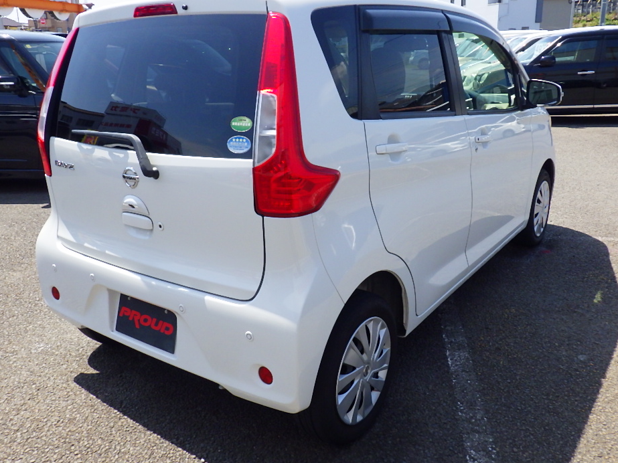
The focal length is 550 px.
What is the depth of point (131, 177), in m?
1.897
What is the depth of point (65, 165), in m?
2.163
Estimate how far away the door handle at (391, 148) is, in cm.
189.1
